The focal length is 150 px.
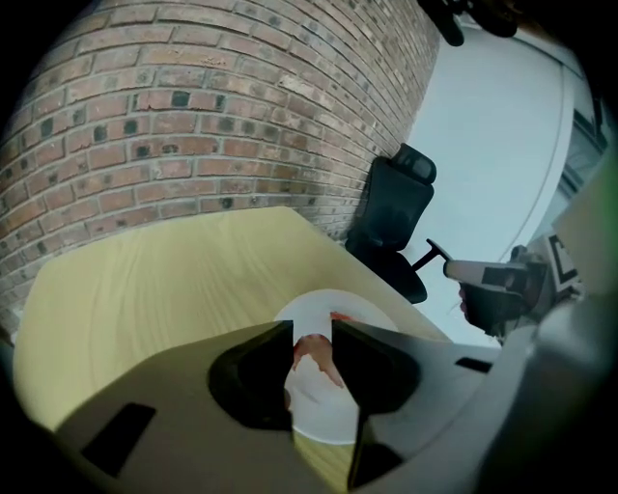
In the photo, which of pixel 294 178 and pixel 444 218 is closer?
pixel 294 178

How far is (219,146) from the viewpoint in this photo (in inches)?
12.38

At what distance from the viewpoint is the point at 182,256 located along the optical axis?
16.4 centimetres

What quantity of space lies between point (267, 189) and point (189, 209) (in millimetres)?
274

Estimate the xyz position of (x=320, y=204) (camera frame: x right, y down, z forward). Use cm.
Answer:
(4.7, -22.9, 73.3)

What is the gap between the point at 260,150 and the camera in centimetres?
39.3

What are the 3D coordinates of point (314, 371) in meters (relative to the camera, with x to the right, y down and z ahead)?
(0.003, 0.107, 0.103)

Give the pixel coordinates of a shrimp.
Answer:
(312, 348)

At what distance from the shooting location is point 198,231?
213 millimetres

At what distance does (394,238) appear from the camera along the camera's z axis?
3.192 ft

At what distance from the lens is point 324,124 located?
458mm

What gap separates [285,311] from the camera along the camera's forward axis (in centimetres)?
14.1

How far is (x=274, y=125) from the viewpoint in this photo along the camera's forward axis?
0.367m

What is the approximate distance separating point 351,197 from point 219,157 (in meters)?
0.743

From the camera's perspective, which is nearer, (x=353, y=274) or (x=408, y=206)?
(x=353, y=274)

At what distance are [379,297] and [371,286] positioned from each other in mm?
23

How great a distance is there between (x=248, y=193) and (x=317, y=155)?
0.313 metres

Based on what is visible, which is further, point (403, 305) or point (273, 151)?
point (273, 151)
